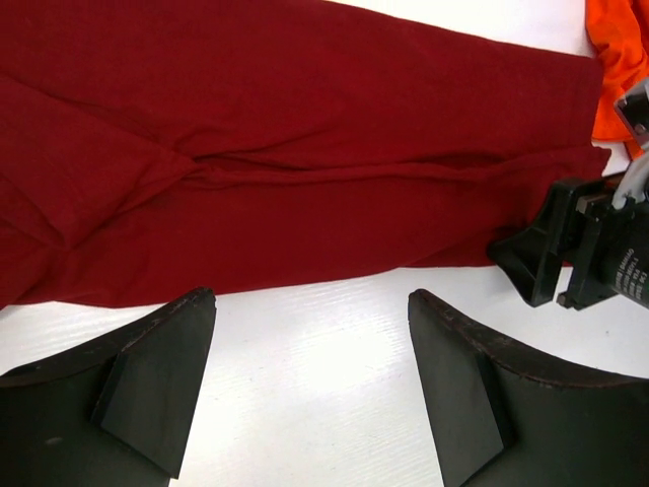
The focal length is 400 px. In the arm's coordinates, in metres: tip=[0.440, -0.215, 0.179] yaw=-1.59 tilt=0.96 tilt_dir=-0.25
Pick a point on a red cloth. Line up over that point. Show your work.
Red cloth: at (226, 146)
Spot straight below the gripper: (255, 278)
Gap right in the picture ≈ -0.022 m
Gap up in the picture ≈ 0.095 m
Picture right, in the arm's axes = (cos(yaw), sin(yaw)) = (cos(-1.59), sin(-1.59)) = (-0.019, -1.000)
Picture up, in the arm's axes = (-sin(yaw), cos(yaw)) = (1.000, -0.019)
Move = gap right · picture right + gap up · picture up = -0.022 · (-0.019, -1.000) + 0.095 · (1.000, -0.019) = (0.095, 0.020) m
Goal = tip + move = (0.440, -0.215) + (0.095, 0.020) = (0.535, -0.195) m
Length of the move = √(0.095² + 0.020²) = 0.097 m
Lined up already (within 0.02 m)? 0.097 ≥ 0.02, so no
